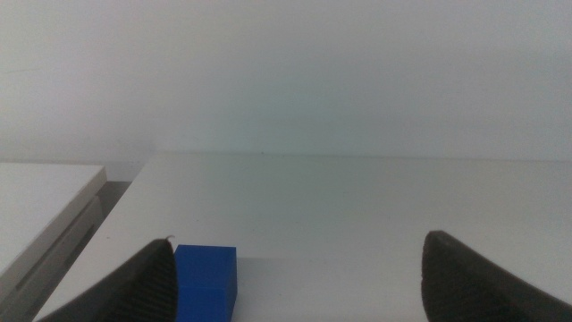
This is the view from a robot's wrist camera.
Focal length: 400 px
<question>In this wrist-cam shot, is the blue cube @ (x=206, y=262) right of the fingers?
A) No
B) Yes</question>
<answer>A) No</answer>
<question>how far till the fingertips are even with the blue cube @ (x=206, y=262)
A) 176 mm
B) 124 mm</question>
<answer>A) 176 mm</answer>
